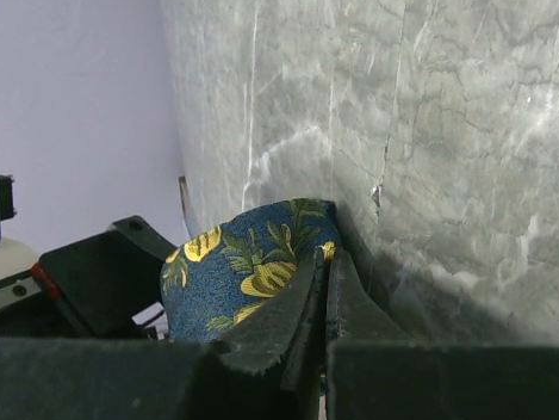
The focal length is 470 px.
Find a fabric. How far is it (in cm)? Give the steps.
Position in the image: (233, 267)
Endpoints: (166, 313), (332, 202)
Size in the image = √((332 − 166)² + (313 − 202)²) = 200 px
Real size ≈ 6.9 cm
Distance = focal length × real size ÷ size in the image = 470 × 6.9 ÷ 200 = 16.2 cm
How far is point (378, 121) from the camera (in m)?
0.131
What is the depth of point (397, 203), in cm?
13.0
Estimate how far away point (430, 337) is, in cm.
12.8
